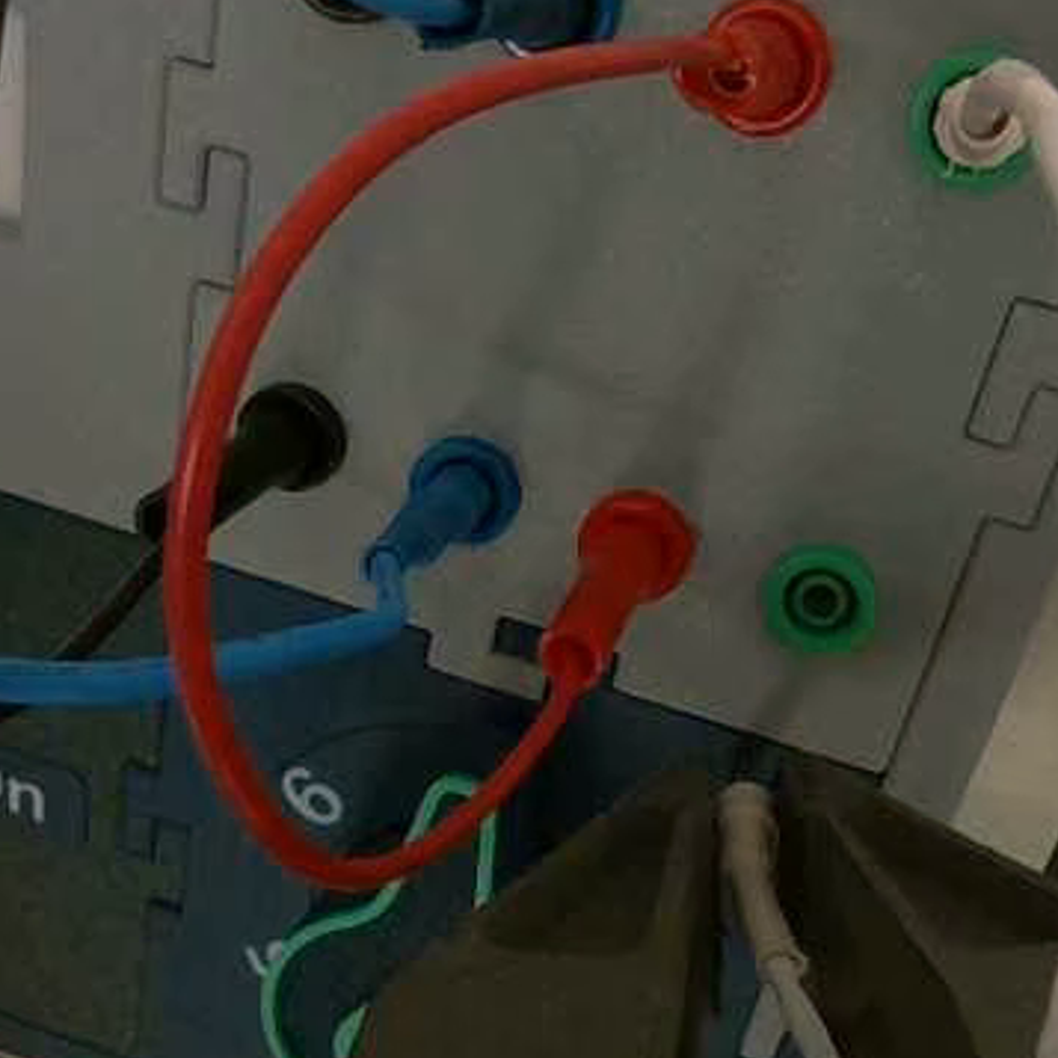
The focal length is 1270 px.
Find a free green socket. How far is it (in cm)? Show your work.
Pixel: (816, 603)
Opposite edges: (763, 598), (875, 598)
Size in pixels = 875 - 763 = 112 px
Real size: about 1.3 cm
Distance from the camera = focal length * real size / size in pixels = 1270 * 1.3 / 112 = 14.7 cm
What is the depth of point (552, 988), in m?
0.082
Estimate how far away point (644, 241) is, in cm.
14.0
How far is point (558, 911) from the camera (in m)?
0.094
